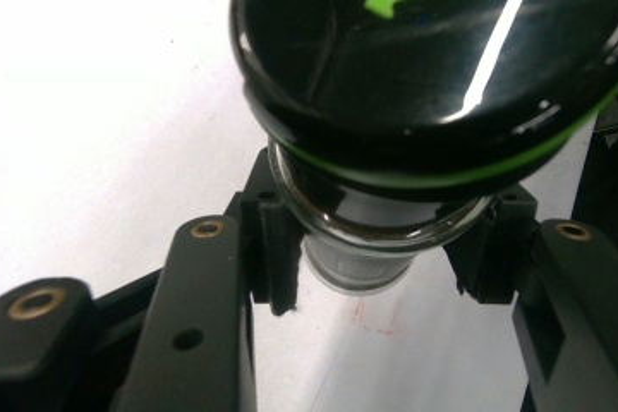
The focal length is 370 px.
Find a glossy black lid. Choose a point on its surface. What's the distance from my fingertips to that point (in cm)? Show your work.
Where the fingertips would meet: at (361, 190), depth ≈ 10.8 cm
Glossy black lid: at (430, 96), depth ≈ 5.3 cm
Ahead = object depth − fingertip depth = 5.3 − 10.8 = -5.5 cm
Right of the fingertips ≈ 0.7 cm
Down from the fingertips ≈ -1.1 cm
Straight-line distance = √(ahead² + right² + down²) = √((-5.5)² + 0.7² + (-1.1)²) = 5.7 cm
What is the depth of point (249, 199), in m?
0.090
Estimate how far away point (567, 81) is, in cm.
5.1
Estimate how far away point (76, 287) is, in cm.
6.4
